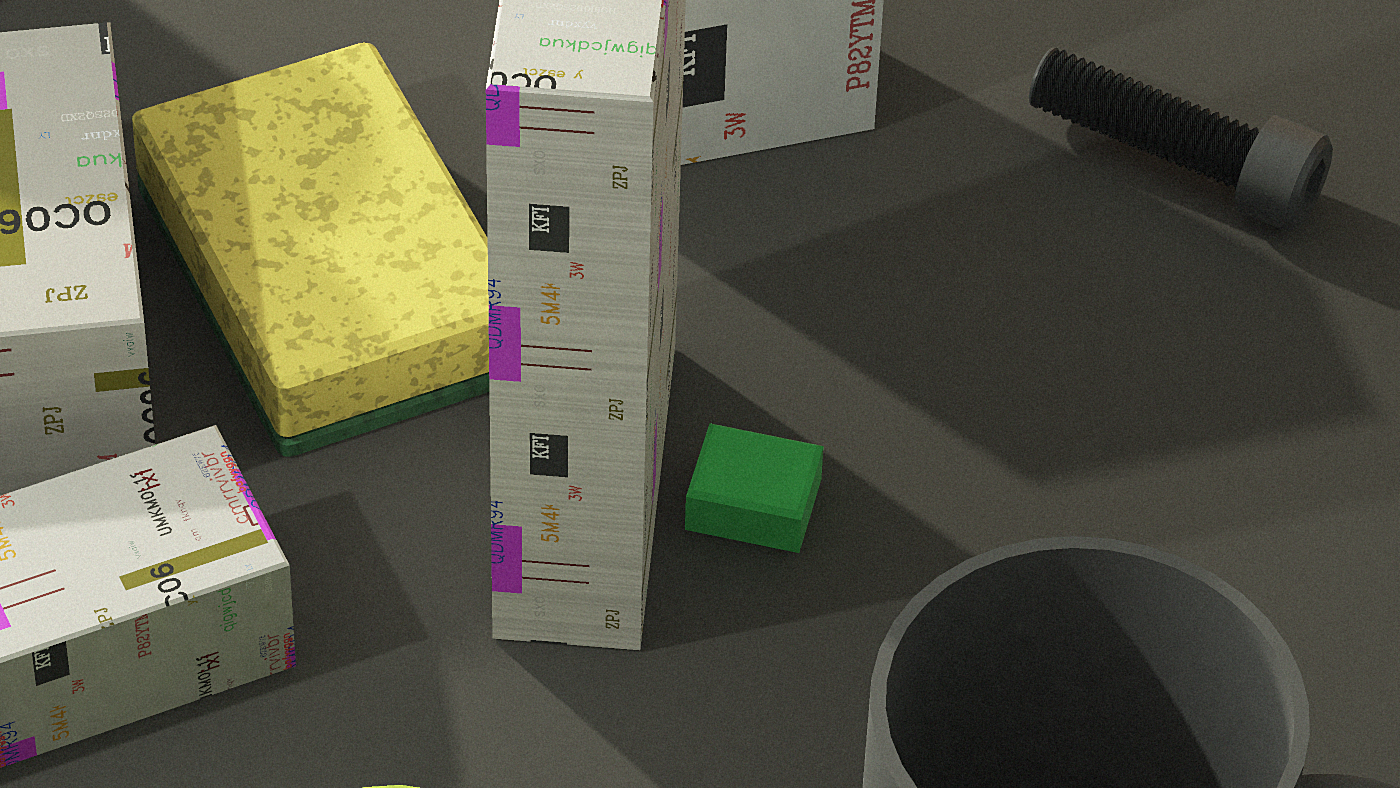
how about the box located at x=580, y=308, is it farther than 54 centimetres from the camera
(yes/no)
Yes
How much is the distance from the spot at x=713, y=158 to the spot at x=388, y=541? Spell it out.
Fourteen centimetres
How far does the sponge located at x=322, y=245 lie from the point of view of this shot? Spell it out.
One hundred fourteen centimetres
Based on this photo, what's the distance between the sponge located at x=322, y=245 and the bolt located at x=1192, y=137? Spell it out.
Twenty-one centimetres
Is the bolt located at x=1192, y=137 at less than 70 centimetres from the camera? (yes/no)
No
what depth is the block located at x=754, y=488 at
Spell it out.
One hundred eleven centimetres
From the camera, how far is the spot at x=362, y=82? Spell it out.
One hundred eighteen centimetres
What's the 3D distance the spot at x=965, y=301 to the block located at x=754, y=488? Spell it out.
Nine centimetres
